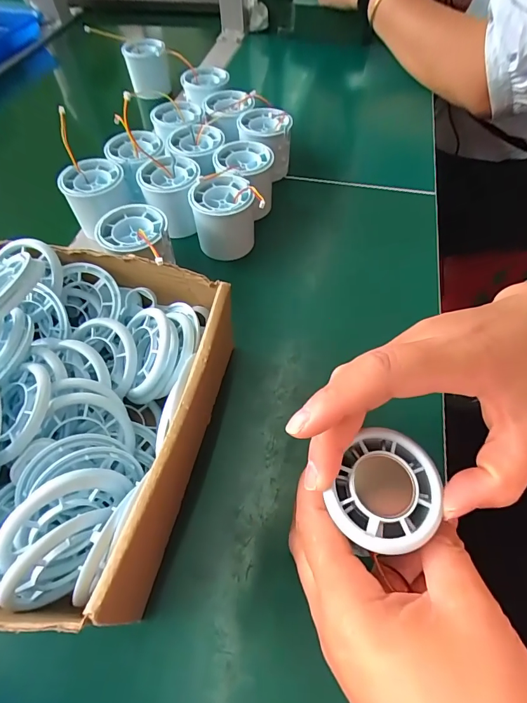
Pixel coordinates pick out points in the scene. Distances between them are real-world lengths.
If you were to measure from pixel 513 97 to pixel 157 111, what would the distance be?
416 mm

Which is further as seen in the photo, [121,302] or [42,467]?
[121,302]

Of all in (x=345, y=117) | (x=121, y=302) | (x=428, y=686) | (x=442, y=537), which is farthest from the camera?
(x=345, y=117)

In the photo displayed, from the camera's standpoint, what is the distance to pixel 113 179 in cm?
34.4

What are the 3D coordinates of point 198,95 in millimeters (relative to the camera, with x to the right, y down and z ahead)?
(-74, -290, 439)

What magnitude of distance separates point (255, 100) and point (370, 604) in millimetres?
443

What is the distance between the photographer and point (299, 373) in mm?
289

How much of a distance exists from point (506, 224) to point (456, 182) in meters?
0.141

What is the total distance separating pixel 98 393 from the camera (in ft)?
0.730

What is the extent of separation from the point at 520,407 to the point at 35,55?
2.965 feet

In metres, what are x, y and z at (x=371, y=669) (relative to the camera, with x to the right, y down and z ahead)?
(0.039, 0.116, 0.141)

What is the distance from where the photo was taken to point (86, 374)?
23.3 cm

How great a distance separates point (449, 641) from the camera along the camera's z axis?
141mm

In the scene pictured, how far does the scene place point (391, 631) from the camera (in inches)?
5.77

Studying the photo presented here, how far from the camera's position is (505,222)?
654 millimetres

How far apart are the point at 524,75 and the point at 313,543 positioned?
0.545 metres

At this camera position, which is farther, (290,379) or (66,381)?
(290,379)

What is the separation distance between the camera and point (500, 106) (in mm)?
474

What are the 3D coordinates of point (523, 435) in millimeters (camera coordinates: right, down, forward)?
(115, 37, 172)

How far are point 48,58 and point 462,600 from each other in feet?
3.084

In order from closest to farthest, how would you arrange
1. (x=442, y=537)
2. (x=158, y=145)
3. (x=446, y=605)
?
(x=446, y=605)
(x=442, y=537)
(x=158, y=145)

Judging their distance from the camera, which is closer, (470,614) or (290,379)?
(470,614)

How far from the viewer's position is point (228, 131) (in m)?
0.382
